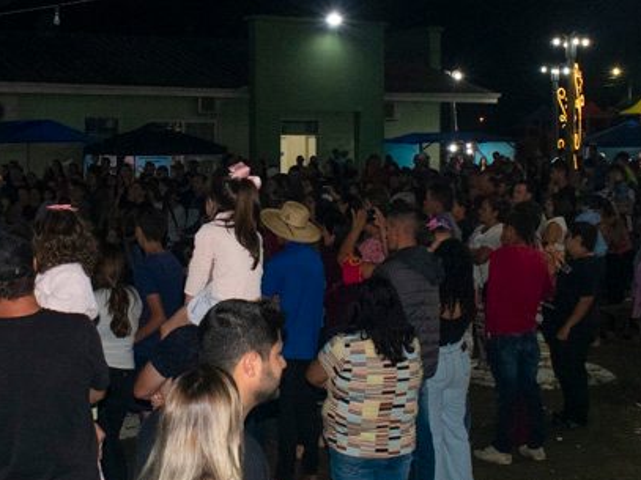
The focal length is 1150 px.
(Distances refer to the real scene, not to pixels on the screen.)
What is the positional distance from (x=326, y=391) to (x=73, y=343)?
5.62 feet

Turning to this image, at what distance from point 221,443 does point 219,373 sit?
0.20m

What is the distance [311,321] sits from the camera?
6.54m

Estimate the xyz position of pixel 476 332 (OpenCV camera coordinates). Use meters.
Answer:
(1.47, 0.88, 11.10)

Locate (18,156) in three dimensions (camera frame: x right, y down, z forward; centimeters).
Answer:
(-743, -205, 2766)

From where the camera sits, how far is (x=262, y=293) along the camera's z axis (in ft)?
21.7

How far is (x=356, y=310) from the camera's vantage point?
5.06m

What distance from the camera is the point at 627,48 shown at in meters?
66.3

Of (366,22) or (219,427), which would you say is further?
(366,22)

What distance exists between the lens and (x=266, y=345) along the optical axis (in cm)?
319

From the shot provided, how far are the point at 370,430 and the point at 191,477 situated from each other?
247cm

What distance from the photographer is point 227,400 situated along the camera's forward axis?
267cm

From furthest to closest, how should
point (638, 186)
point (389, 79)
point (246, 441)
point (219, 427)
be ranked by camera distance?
1. point (389, 79)
2. point (638, 186)
3. point (246, 441)
4. point (219, 427)

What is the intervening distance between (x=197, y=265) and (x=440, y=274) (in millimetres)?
1436

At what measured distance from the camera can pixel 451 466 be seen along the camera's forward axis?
6791mm

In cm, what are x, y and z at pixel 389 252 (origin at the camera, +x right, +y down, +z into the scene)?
(37, 7, 630)

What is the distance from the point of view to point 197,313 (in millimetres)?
6379

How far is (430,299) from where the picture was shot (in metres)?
5.82

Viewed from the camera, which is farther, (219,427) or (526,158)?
(526,158)

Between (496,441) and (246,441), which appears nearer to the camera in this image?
(246,441)

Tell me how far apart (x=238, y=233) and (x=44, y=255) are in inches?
58.8

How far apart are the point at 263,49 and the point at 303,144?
2721mm

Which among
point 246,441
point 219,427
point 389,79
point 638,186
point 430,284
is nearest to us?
point 219,427
